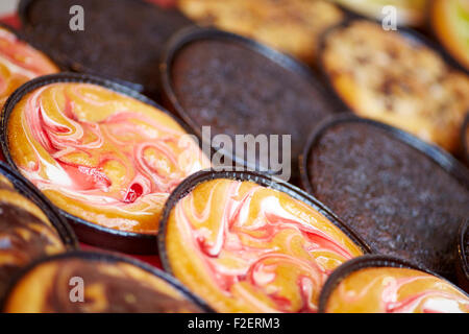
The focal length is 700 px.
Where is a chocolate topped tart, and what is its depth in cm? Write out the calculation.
Pixel: (242, 88)
Endpoints: (167, 61), (323, 117)
Size in pixels = √((323 - 167)² + (117 - 61)²) = 166 px
Physical size ≈ 8.3 cm
Distance from the camera = focal length × physical size / size in pixels = 700 × 8.3 / 166 = 35.0 cm
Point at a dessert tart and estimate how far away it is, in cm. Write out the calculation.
Pixel: (252, 243)
Endpoints: (163, 222), (361, 254)
Size in pixels = √((361 - 163)² + (254 - 222)²) = 201 px
Physical size ≈ 7.1 cm
Distance from the camera = focal length × physical size / size in pixels = 700 × 7.1 / 201 = 24.7 cm
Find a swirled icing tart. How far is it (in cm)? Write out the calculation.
Pixel: (101, 153)
Endpoints: (9, 118), (176, 183)
Size in pixels = √((176 - 9)² + (183 - 118)²) = 179 px
Physical size ≈ 6.8 cm
Distance from the camera = focal length × physical size / size in pixels = 700 × 6.8 / 179 = 26.6 cm
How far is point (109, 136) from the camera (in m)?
0.274
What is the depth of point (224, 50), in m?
0.365
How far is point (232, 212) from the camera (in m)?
0.254
